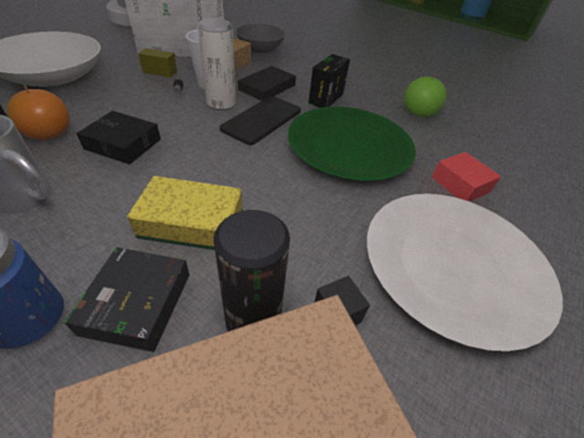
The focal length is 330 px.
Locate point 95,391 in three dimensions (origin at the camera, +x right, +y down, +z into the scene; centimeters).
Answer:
(-11.2, 9.9, 19.0)

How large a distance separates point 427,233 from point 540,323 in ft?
0.481

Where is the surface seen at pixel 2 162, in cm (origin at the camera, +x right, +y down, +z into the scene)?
(-30.8, -6.0, 35.3)

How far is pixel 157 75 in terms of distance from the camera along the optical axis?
665 millimetres

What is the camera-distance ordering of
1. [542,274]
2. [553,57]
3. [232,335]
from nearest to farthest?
1. [232,335]
2. [542,274]
3. [553,57]

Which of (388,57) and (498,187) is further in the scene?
(388,57)

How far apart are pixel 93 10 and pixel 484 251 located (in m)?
1.091

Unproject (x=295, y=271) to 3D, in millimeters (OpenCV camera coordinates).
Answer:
(4, 59, 371)

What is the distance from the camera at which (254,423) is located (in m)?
0.185

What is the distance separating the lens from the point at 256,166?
1.617 feet

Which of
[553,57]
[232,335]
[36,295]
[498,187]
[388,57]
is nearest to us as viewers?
[232,335]

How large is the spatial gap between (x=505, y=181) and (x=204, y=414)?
0.534m

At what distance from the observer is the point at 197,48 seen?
57.9 centimetres

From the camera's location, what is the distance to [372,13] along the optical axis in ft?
3.569

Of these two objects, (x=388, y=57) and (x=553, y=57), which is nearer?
(x=388, y=57)

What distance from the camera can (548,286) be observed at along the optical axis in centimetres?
36.3

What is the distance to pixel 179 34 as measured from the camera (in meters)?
0.703

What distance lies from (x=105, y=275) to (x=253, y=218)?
177 millimetres

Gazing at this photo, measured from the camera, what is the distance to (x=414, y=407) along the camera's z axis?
28.5 cm

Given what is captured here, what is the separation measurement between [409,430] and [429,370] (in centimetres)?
13.4

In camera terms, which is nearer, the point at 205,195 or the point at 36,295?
the point at 36,295

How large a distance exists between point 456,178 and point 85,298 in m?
0.471

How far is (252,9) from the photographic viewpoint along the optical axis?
1.011 metres
